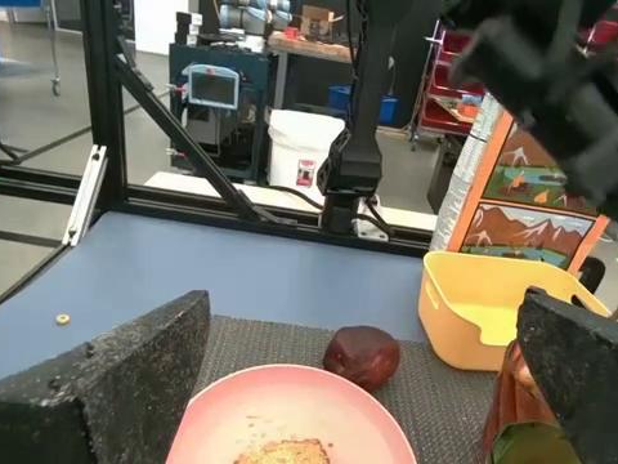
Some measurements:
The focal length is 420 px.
Q1. Checking: how far is the plate at (280,401) from my camera right now? Measure in inches. Answer in a sentence.
A1. I'd say 14.7 inches.

Q2. lateral offset of the plate at (280,401) from the end effector's fingertips. Measure in inches. Tell me briefly.
A2. 1.8 inches to the left, roughly.

Q3. Per the end effector's camera, does it need to go up or down to point at the plate at (280,401)? Answer in a sentence.
A3. Go down.

